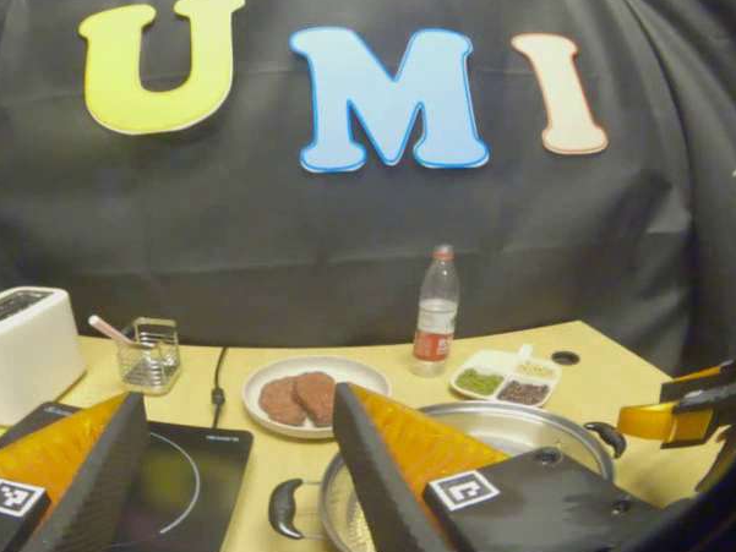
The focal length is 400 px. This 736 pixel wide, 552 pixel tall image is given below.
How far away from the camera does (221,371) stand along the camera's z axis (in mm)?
615

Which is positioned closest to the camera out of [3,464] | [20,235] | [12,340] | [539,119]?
[3,464]

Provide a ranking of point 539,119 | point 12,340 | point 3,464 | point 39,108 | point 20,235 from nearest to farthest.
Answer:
point 3,464, point 12,340, point 39,108, point 20,235, point 539,119

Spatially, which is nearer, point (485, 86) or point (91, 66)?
point (91, 66)

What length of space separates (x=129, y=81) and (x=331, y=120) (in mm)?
404

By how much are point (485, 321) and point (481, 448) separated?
0.737m

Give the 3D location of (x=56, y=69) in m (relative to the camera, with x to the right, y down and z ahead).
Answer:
(-0.600, -0.481, 0.497)

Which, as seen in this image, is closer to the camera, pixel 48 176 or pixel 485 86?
pixel 48 176

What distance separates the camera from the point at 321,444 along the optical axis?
1.511 ft

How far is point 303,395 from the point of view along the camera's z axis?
524 millimetres

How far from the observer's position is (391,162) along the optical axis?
2.336 feet

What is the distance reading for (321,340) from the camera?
2.473 feet

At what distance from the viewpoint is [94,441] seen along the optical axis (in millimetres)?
91

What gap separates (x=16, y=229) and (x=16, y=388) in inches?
18.04

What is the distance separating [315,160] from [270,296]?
29.9 centimetres

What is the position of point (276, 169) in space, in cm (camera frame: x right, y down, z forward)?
(-16.0, -21.8, 66.5)

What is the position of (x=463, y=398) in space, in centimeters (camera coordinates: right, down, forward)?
(16.0, 21.2, 57.1)

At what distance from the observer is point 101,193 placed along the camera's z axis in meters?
0.591

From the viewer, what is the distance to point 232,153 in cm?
63.9

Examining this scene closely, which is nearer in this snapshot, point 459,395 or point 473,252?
point 459,395

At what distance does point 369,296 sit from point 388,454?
646 millimetres

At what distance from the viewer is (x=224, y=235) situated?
0.670 m

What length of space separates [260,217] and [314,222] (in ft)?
0.325
